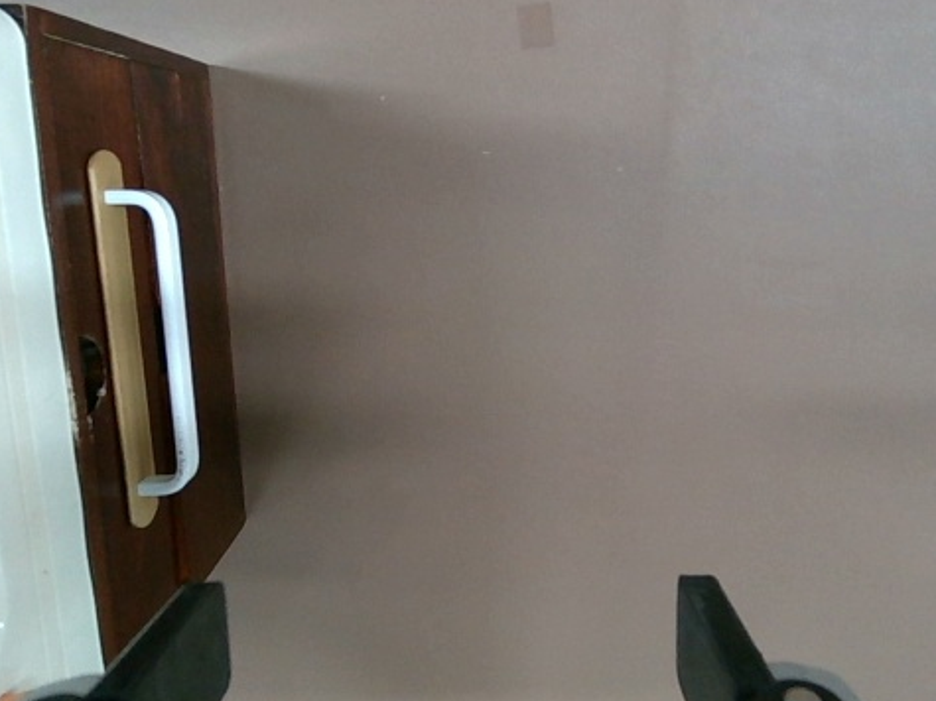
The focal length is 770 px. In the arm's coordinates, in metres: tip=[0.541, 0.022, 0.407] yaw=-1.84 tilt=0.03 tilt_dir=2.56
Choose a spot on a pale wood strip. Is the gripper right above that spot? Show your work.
Pale wood strip: pixel (117, 343)
Spot straight below the gripper: (489, 275)
Offset right in the picture ≈ -0.193 m
Offset up in the picture ≈ -0.010 m
Picture right, in the arm's axes = (cos(yaw), sin(yaw)) = (cos(-1.84), sin(-1.84)) = (-0.266, -0.964)
Picture up, in the arm's axes = (-sin(yaw), cos(yaw)) = (0.964, -0.266)
Move = offset right × picture right + offset up × picture up = -0.193 × (-0.266, -0.964) + (-0.010) × (0.964, -0.266) = (0.042, 0.189) m
Target = tip + move = (0.541, 0.022) + (0.042, 0.189) = (0.583, 0.211) m
Distance to move = √(0.042² + 0.189²) = 0.194 m
Lined up (within 0.02 m)? 0.194 ≥ 0.02, so no
